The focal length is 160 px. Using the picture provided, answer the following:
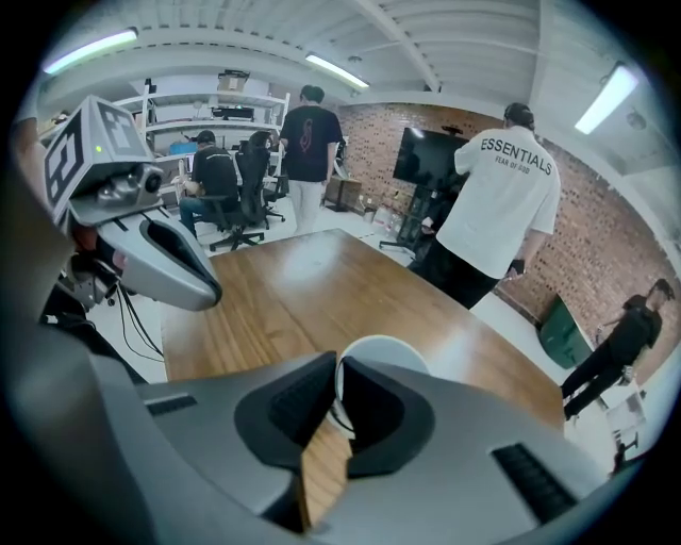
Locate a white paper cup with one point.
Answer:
(388, 352)

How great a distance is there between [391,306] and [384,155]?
10.928 ft

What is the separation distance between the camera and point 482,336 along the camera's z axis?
0.997ft

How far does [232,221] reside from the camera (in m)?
1.259

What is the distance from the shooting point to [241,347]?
211 mm

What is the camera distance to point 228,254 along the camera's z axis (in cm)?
38.0

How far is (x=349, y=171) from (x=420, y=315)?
150.07 inches

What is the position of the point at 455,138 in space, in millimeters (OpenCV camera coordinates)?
(1321, -1474, 1267)

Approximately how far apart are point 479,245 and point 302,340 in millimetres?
818

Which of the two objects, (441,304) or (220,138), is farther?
(220,138)

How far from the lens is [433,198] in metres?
1.947

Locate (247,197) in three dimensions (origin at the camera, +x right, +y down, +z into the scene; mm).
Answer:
(-800, -628, 1224)

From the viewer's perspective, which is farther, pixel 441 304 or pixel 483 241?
pixel 483 241

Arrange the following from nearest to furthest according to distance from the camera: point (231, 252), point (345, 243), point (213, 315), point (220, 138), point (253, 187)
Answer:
point (213, 315) < point (231, 252) < point (345, 243) < point (253, 187) < point (220, 138)

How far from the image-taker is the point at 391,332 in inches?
11.34

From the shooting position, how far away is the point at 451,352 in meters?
0.263

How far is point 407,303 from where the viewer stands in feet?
1.184

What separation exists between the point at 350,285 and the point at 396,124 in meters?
3.464
